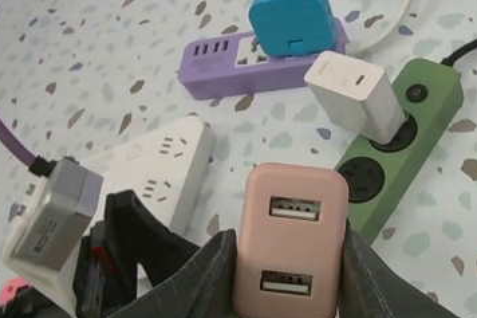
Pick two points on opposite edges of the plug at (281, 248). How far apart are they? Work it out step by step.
Physical size ~ 2.5 cm
Opposite edges: (237, 243), (342, 255)
Size in the image = sqrt((342 - 237)**2 + (255 - 243)**2) = 106 px
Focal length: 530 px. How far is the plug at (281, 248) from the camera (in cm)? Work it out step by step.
Depth = focal length * physical size / size in the image = 530 * 2.5 / 106 = 12.5 cm
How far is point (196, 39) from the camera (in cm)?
55.7
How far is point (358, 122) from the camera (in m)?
0.372
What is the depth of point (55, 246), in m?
0.250
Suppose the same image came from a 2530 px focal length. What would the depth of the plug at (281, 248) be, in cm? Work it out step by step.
Depth = focal length * physical size / size in the image = 2530 * 2.5 / 106 = 59.7 cm
